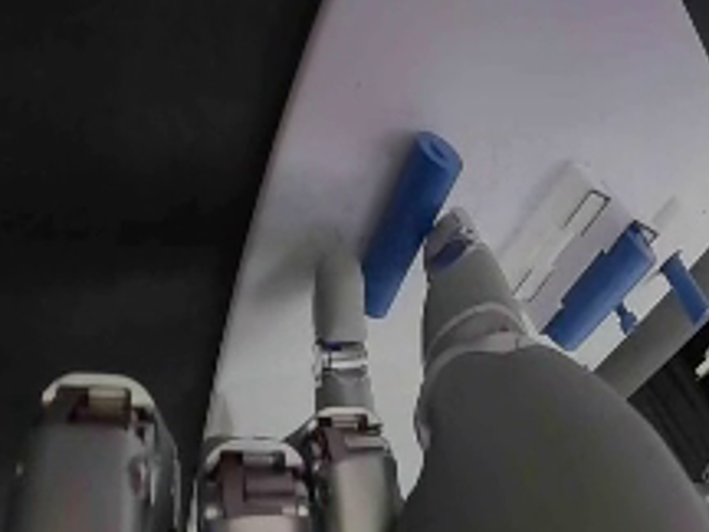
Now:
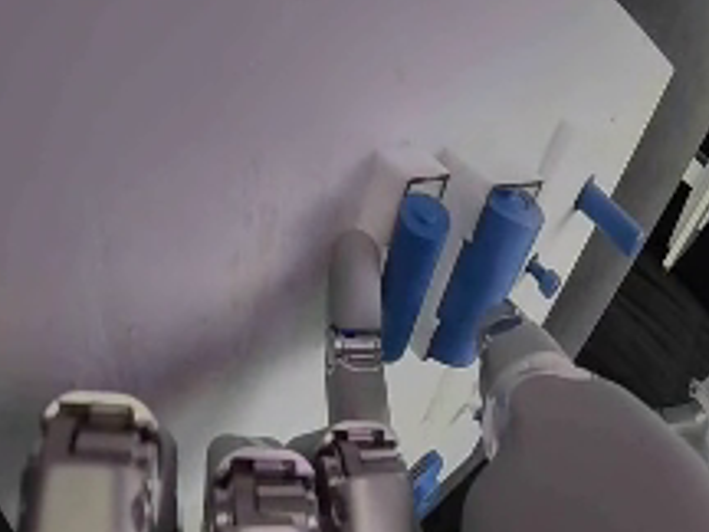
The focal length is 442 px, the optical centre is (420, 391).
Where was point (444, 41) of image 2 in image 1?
[631, 105]
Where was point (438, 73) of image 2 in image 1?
[620, 125]
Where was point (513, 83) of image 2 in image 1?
[655, 153]
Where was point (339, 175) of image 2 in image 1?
[547, 163]
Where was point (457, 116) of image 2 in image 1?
[618, 160]
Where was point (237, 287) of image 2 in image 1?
[464, 205]
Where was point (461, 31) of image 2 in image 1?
[641, 103]
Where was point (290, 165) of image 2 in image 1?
[528, 140]
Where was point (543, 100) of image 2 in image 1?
[667, 173]
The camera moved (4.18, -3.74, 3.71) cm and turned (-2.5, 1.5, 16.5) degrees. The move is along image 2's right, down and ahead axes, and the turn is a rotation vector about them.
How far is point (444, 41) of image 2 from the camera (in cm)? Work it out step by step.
Same point in image 1: (631, 105)
Lens distortion: too large to triangulate
Depth: about 10.6 cm
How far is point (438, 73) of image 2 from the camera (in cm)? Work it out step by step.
Same point in image 1: (620, 125)
Lens distortion: too large to triangulate
Depth: about 11.2 cm
